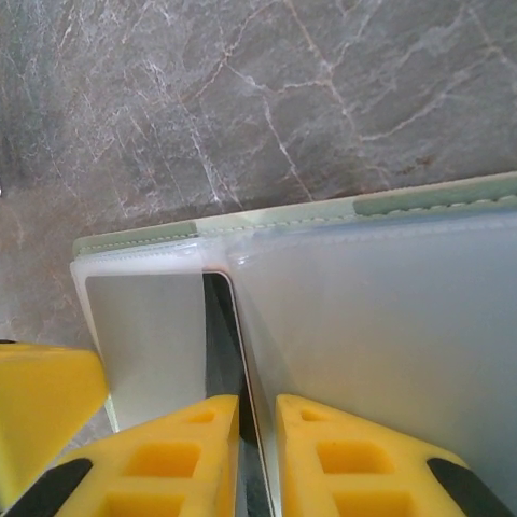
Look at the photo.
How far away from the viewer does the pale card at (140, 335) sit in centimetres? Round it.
The depth is 12 centimeters.
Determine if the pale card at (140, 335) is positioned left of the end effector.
Yes.
